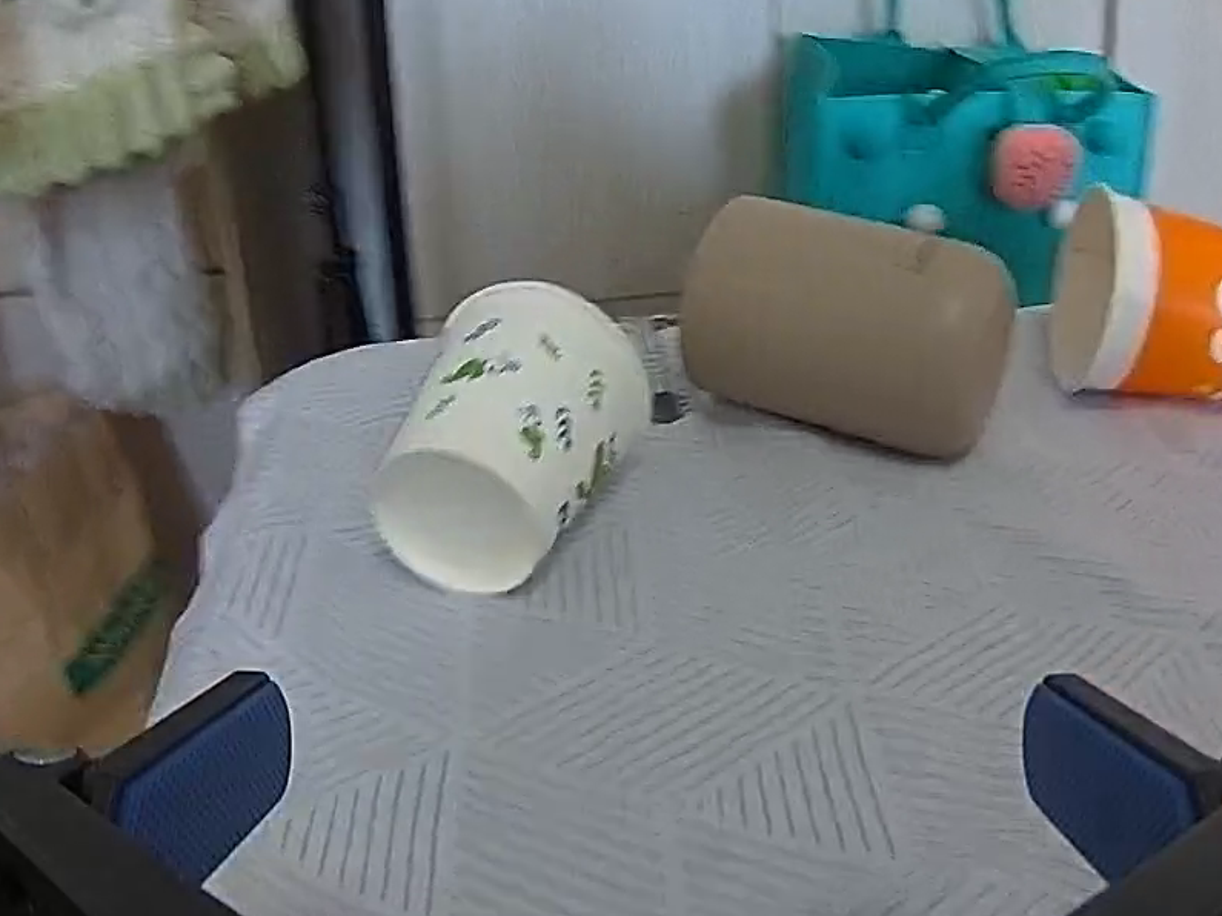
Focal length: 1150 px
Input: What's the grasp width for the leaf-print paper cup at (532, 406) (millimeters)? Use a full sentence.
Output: To grasp the leaf-print paper cup at (532, 406), the gripper must open about 59 mm.
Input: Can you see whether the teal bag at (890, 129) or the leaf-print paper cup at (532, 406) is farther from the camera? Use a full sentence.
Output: Between the teal bag at (890, 129) and the leaf-print paper cup at (532, 406), the more distant from the lens is the teal bag.
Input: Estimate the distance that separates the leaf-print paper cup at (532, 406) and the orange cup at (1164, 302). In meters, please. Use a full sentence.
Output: Between the leaf-print paper cup at (532, 406) and the orange cup at (1164, 302), the distance is 0.232 m.
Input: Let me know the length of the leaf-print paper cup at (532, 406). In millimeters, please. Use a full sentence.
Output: In the real world, the longest dimension of the leaf-print paper cup at (532, 406) is about 98 mm.
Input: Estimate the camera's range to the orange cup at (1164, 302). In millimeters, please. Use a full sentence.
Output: From where the picture was taken, the orange cup at (1164, 302) is about 385 mm away.
